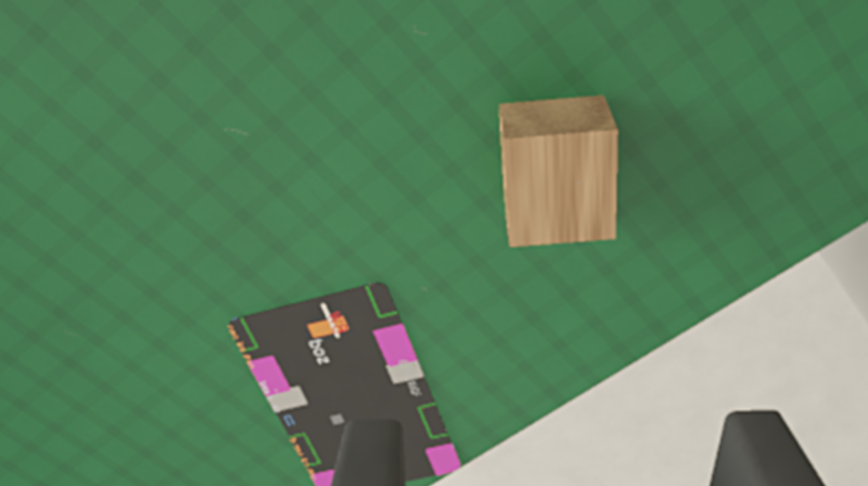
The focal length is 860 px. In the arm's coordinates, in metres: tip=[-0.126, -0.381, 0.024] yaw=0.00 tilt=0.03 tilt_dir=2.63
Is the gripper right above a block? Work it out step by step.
Block: at (559, 169)
Going straight down, the gripper lands at: (517, 169)
Gap right in the picture ≈ 0.010 m
Gap up in the picture ≈ 0.000 m
Picture right, in the arm's axes = (cos(yaw), sin(yaw)) = (cos(0.00), sin(0.00)) = (1.000, 0.000)
Picture up, in the arm's axes = (-sin(yaw), cos(yaw)) = (0.000, 1.000)
Move = gap right · picture right + gap up · picture up = 0.010 · (1.000, 0.000) + 0.000 · (0.000, 1.000) = (0.010, 0.000) m
Target = tip + move = (-0.126, -0.381) + (0.010, 0.000) = (-0.116, -0.381) m
Distance to move = √(0.010² + 0.000²) = 0.010 m
Lined up (within 0.02 m)? 0.010 < 0.02, so yes
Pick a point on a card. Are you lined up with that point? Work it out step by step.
Card: at (344, 378)
Going straight down, the gripper lands at: (517, 169)
Gap right in the picture ≈ -0.055 m
Gap up in the picture ≈ -0.087 m
Picture right, in the arm's axes = (cos(yaw), sin(yaw)) = (cos(0.00), sin(0.00)) = (1.000, 0.000)
Picture up, in the arm's axes = (-sin(yaw), cos(yaw)) = (0.000, 1.000)
Move = gap right · picture right + gap up · picture up = -0.055 · (1.000, 0.000) + (-0.087) · (0.000, 1.000) = (-0.055, -0.087) m
Target = tip + move = (-0.126, -0.381) + (-0.055, -0.087) = (-0.181, -0.468) m
Distance to move = √((-0.055)² + (-0.087)²) = 0.103 m
Lined up (within 0.02 m)? 0.103 ≥ 0.02, so no
